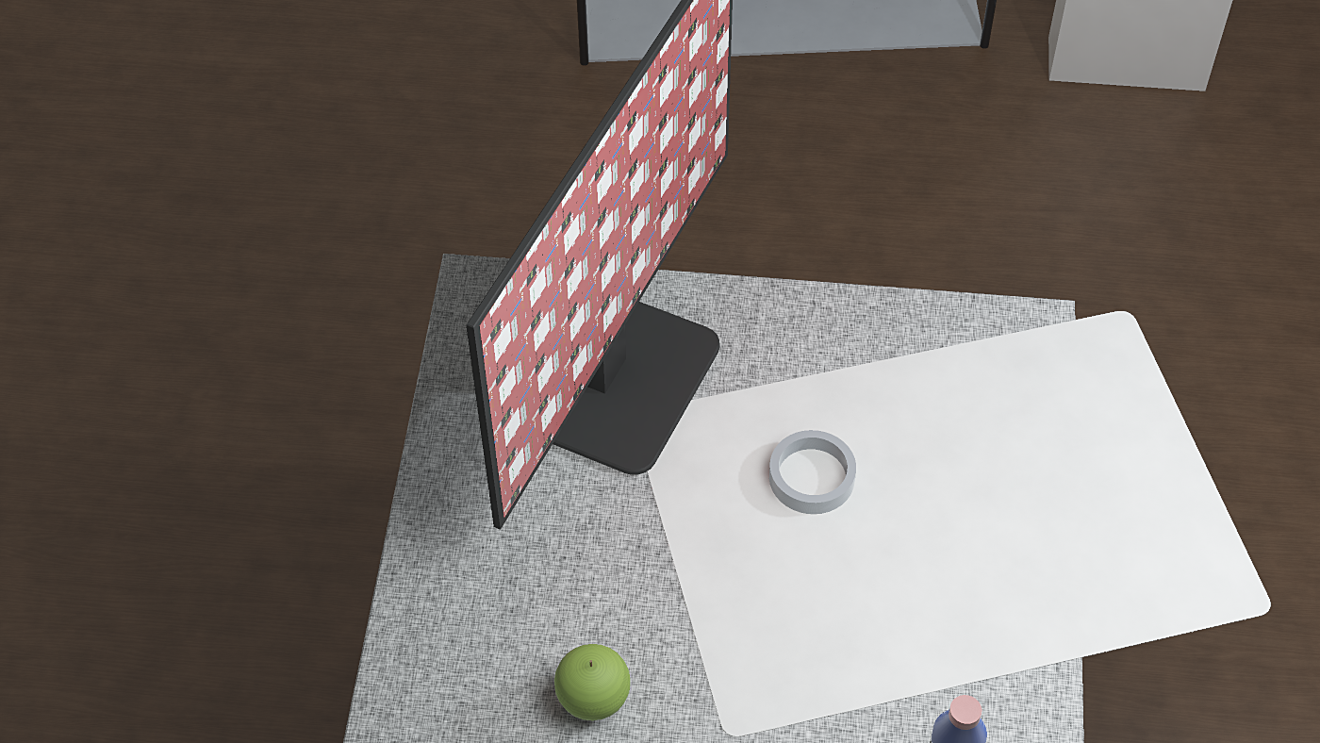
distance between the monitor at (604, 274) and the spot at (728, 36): 32 centimeters.
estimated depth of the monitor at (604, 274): 217 centimeters.
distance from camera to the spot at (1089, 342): 242 centimeters.
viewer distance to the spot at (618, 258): 220 centimeters.
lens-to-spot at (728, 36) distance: 228 centimeters.
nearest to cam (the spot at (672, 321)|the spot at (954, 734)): The spot at (954, 734).
